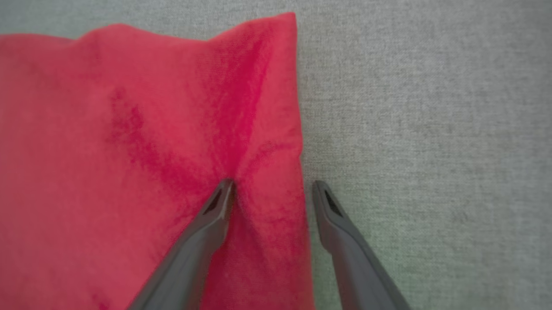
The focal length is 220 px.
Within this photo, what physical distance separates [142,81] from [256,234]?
9.2 cm

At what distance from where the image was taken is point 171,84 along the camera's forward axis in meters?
0.101

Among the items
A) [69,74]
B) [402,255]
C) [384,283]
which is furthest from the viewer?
[69,74]

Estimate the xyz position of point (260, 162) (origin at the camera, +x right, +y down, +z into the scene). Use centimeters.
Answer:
(-0.7, 0.3, 9.3)

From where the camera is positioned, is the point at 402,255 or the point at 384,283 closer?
the point at 384,283

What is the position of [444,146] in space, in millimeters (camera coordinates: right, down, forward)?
(73, -4, 92)

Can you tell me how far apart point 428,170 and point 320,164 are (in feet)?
0.151

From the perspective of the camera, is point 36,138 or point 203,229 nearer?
point 203,229

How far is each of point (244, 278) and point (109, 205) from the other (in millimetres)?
75

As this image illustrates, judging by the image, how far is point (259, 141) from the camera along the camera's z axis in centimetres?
9.4

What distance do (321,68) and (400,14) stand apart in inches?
1.99

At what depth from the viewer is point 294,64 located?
0.315ft

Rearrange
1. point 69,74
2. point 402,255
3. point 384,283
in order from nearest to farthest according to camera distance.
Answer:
point 384,283
point 402,255
point 69,74

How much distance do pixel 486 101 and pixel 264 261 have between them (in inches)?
4.81

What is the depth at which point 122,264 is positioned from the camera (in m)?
0.099

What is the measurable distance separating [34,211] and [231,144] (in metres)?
0.113

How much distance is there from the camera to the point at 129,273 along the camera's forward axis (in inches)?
3.85

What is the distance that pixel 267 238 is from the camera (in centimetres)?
8.9

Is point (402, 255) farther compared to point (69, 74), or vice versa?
point (69, 74)

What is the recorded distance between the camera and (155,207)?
10.1cm

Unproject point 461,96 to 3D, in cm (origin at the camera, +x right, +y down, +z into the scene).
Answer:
(8.4, -2.7, 9.5)

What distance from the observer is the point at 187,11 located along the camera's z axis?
5.04 inches

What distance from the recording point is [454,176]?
0.090m
